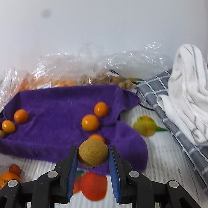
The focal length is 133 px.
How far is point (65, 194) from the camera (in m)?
0.062
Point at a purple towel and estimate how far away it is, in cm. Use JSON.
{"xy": [56, 107], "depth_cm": 34.9}
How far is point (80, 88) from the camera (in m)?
0.357
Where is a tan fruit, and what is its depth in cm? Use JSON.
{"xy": [93, 153], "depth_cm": 10.5}
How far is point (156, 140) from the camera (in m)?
0.231
